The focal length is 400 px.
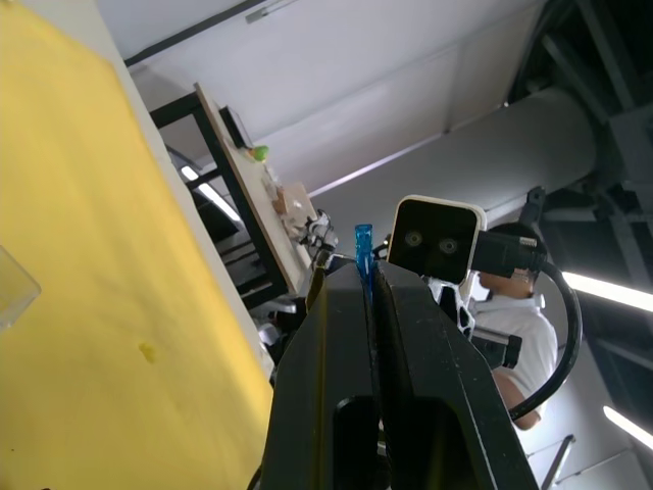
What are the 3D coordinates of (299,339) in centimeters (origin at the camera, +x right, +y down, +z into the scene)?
(-0.4, 1.6, 6.9)

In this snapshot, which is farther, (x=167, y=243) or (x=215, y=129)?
(x=215, y=129)

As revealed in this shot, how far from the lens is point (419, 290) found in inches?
3.06

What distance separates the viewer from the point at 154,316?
0.36m

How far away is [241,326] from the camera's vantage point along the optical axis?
2.030 feet

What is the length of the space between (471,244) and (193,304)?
0.36 m

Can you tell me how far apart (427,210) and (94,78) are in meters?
0.52

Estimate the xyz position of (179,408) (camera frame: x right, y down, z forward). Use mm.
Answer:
(-118, 132, 325)

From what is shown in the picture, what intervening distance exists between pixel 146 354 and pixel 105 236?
0.362ft

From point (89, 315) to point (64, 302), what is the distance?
2.2 centimetres

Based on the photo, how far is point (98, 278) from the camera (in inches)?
12.03

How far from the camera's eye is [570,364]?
190 millimetres

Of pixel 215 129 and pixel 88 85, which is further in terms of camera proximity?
pixel 215 129

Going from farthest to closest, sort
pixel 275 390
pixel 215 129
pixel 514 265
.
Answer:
1. pixel 215 129
2. pixel 514 265
3. pixel 275 390

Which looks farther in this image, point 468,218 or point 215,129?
point 215,129

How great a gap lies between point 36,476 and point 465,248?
0.23 m

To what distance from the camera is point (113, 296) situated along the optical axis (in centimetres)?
31.3

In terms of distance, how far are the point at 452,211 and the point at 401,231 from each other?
2.9 cm

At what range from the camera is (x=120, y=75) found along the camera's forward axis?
0.64 m

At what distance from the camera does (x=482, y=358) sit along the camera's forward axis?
6.5 centimetres

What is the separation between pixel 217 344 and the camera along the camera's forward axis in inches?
19.11

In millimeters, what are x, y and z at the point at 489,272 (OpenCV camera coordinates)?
(84, 13, 206)

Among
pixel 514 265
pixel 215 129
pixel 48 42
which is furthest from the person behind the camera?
pixel 215 129
